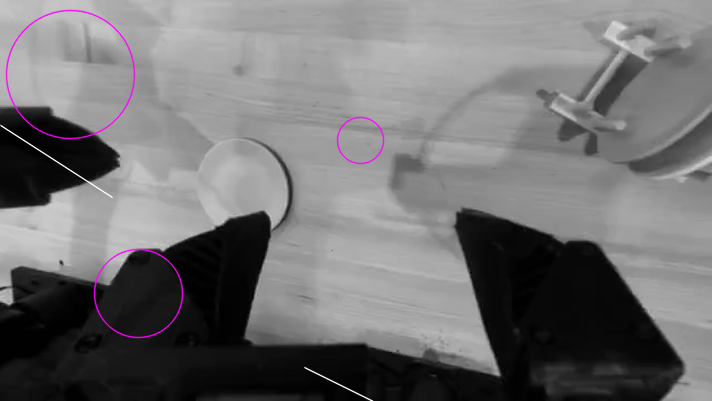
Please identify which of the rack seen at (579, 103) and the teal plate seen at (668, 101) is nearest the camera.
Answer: The teal plate
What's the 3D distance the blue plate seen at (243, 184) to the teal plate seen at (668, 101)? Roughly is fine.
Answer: 40 cm
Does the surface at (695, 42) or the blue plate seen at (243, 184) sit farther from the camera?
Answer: The blue plate seen at (243, 184)
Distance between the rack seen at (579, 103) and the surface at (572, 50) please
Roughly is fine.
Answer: 5 cm
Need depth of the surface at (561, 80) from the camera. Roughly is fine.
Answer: 37 cm
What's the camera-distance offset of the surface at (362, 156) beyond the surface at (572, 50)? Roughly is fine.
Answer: 7 cm
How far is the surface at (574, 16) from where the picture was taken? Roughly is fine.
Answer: 35 cm
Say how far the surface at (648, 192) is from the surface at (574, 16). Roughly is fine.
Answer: 17 cm
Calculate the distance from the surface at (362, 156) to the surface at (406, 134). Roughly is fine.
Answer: 5 cm
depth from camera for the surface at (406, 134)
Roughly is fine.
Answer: 41 cm
